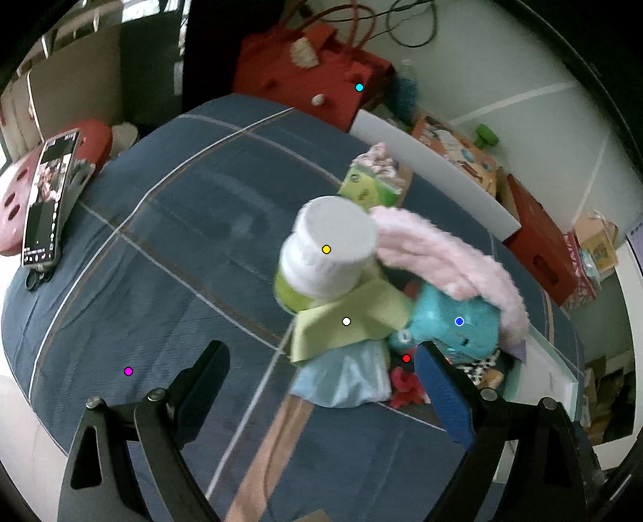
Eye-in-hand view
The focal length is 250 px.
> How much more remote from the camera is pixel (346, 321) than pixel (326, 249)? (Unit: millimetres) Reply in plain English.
Looks like 50 mm.
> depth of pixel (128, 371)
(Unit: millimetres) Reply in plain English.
Roughly 143 mm.
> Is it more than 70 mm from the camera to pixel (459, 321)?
Yes.
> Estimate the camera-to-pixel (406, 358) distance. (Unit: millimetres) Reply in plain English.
I'd estimate 222 mm.
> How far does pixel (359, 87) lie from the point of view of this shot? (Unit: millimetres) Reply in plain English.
Around 341 mm.
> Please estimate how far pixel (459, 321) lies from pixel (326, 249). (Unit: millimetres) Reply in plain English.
Roughly 111 mm.
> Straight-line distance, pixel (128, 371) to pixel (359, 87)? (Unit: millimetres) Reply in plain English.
About 509 mm apart.
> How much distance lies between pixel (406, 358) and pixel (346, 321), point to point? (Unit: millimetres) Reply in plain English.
They're about 89 mm apart.
